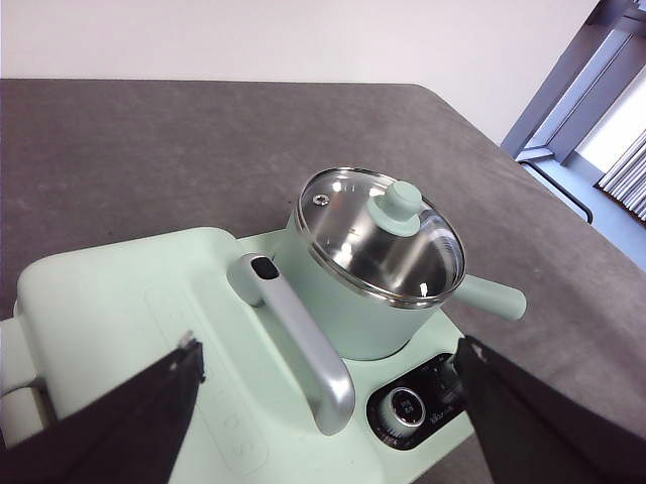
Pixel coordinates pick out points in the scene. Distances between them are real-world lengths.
the spot at (x=385, y=79) distance from the spot at (x=502, y=272): 0.535 m
deeper of the spot at (x=530, y=61) and the spot at (x=385, y=79): the spot at (x=530, y=61)
the spot at (x=555, y=362) depth (from camera): 0.582 m
camera distance difference the spot at (x=502, y=272) vs the spot at (x=111, y=187): 0.166 m
true distance the spot at (x=530, y=61) to the spot at (x=111, y=187): 1.211 m
